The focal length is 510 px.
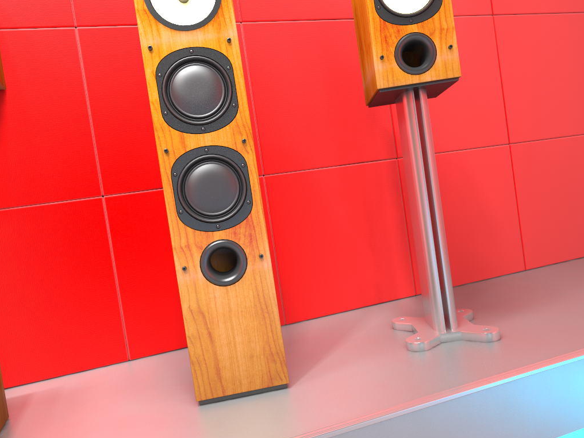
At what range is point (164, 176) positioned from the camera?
107 cm

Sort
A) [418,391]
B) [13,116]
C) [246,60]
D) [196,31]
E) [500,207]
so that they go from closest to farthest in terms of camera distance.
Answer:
[418,391]
[196,31]
[13,116]
[246,60]
[500,207]

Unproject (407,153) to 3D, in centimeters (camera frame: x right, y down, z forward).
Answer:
(30, -17, 133)

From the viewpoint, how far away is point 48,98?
57.8 inches

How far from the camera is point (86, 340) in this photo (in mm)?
1493

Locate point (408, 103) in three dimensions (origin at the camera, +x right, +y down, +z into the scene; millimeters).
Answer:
(292, -289, 1277)

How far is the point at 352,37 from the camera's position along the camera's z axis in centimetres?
177

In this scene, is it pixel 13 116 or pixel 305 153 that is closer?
pixel 13 116

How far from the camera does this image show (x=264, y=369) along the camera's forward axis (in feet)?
3.64

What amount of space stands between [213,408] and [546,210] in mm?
1588

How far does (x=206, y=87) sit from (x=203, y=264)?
0.37 m

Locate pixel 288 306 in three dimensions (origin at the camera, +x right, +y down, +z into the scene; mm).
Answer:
(-12, 289, 1690)

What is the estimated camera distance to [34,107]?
1.46 metres

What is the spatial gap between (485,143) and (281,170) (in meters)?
0.83

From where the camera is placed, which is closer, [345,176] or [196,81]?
[196,81]

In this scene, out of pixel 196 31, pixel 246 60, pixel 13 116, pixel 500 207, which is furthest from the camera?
pixel 500 207

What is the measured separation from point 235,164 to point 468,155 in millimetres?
1149

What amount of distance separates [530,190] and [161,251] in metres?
1.43

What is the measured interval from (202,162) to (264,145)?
0.60 meters

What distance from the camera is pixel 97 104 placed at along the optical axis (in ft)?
4.95

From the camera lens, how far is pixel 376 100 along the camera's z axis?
53.2 inches

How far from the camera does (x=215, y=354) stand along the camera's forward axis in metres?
1.09

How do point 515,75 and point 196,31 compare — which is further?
point 515,75
